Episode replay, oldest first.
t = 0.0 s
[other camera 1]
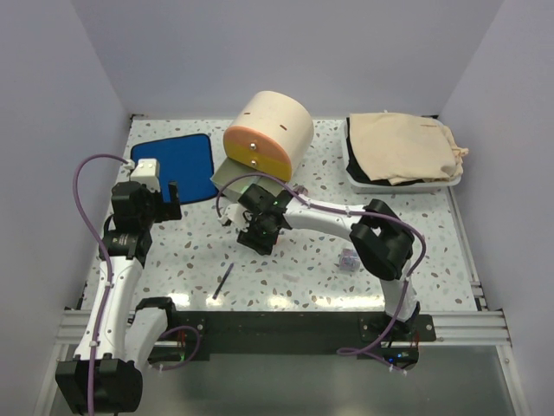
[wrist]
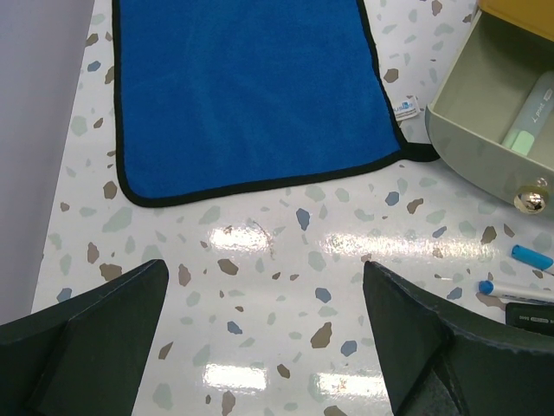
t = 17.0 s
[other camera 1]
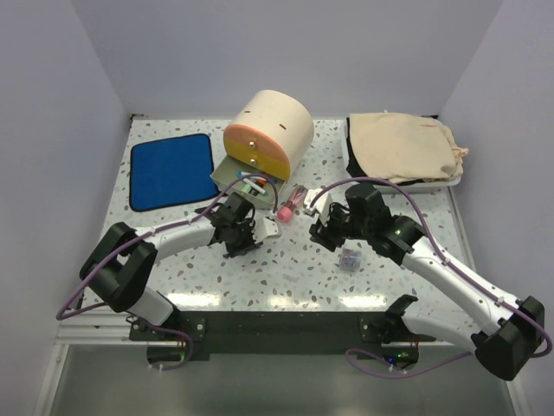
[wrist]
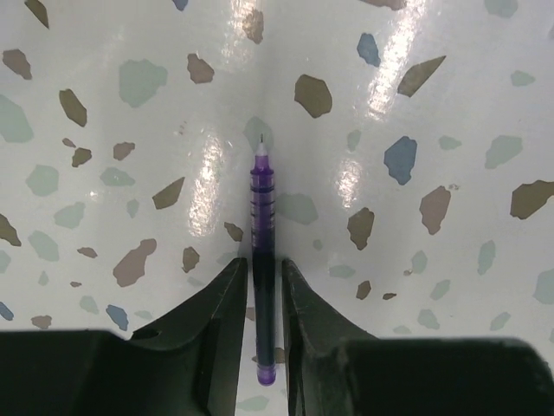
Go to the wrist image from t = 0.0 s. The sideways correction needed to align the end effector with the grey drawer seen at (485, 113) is 19.9 cm to the right.
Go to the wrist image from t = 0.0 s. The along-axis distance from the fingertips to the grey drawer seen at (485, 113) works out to 19.4 cm.
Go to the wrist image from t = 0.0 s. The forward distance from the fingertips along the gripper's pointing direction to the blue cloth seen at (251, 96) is 24.3 cm.
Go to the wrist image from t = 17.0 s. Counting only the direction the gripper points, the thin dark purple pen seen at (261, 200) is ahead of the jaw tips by 1.1 cm.
